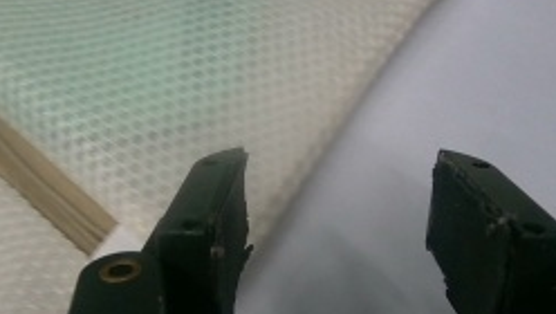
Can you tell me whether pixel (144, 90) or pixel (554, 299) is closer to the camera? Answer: pixel (554, 299)
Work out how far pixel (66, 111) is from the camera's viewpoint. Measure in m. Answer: 0.143
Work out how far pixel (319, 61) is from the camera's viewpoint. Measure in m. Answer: 0.156
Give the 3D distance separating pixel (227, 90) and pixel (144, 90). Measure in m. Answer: 0.025
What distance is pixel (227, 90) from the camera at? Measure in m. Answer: 0.150
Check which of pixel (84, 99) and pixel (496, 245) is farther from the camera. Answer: pixel (84, 99)
